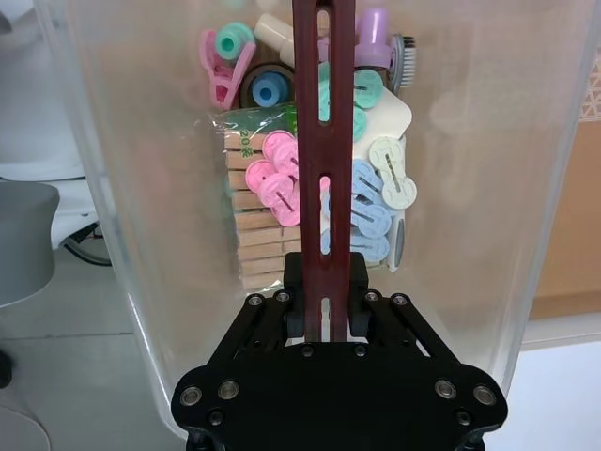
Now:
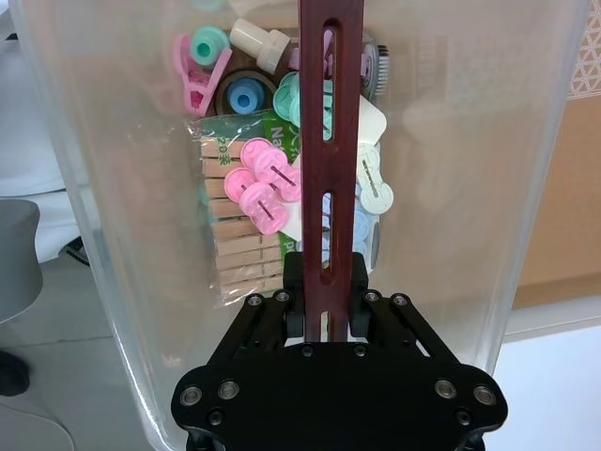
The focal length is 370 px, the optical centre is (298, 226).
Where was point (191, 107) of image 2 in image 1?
[216, 101]
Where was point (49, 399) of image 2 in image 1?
[30, 396]
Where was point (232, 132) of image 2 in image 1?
[254, 124]
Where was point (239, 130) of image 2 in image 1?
[262, 123]
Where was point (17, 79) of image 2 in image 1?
[39, 64]
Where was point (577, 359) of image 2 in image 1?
[572, 376]
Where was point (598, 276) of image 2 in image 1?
[596, 295]
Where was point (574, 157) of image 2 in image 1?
[578, 175]
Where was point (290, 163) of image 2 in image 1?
hidden
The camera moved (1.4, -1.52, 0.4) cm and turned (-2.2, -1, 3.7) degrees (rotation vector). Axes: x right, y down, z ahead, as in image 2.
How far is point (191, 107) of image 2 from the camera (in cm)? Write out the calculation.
Same point in image 1: (216, 101)
Lens distortion: small
Without the rotation = (216, 101) rotated by (2.2, 1, -3.7) degrees = (213, 91)
Shift in x = 213 - 191 = 22 px
Pixels from centre = 213 - 298 = -85 px
Depth = (focal length * move right - pixels from centre * move ahead) / shift = (370 * 1.4 - (-85) * 0.4) / 22 = (518 - (-34)) / 22 = 552 / 22 = 25.1 cm
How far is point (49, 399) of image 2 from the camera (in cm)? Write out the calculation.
Same point in image 1: (30, 396)
Lens distortion: small
Without the rotation = (30, 396) rotated by (2.2, 1, -3.7) degrees = (55, 393)
Shift in x = 55 - 49 = 6 px, too small to triangulate
Depth: about 103.1 cm
